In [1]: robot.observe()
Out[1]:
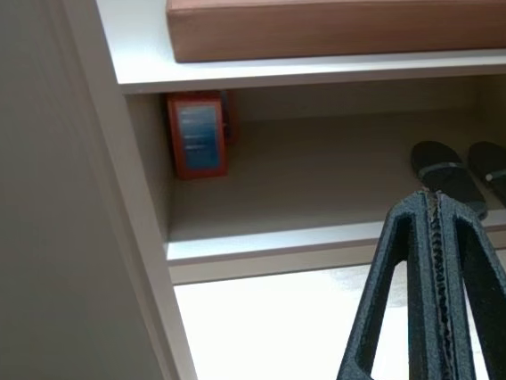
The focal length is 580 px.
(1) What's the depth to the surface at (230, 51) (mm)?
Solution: 968 millimetres
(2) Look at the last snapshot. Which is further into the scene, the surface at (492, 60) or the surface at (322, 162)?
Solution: the surface at (322, 162)
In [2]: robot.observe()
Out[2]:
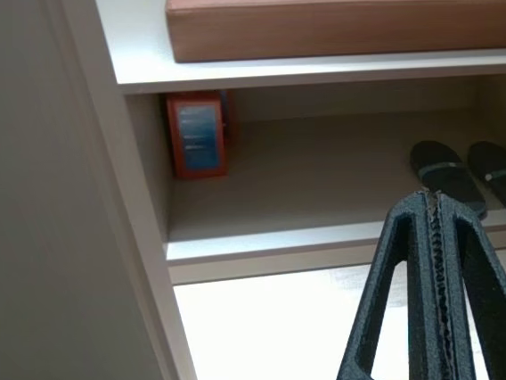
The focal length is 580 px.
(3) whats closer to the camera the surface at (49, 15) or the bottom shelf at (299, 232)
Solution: the surface at (49, 15)
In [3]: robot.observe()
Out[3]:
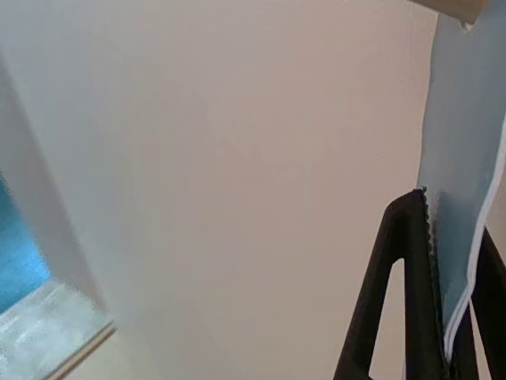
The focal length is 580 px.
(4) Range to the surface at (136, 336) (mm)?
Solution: 1096 millimetres
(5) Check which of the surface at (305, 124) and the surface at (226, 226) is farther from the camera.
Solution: the surface at (226, 226)
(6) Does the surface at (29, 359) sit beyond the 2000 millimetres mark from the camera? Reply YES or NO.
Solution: NO
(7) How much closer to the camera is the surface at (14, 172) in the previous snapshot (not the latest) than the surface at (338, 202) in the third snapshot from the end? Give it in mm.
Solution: 698 millimetres
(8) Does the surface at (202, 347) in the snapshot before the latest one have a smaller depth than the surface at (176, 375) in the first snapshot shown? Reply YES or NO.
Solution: NO
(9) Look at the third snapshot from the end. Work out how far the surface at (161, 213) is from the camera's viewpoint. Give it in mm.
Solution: 1166 millimetres
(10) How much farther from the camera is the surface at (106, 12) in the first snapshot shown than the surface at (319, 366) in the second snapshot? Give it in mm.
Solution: 189 millimetres
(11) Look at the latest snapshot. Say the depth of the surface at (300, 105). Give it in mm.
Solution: 286 millimetres
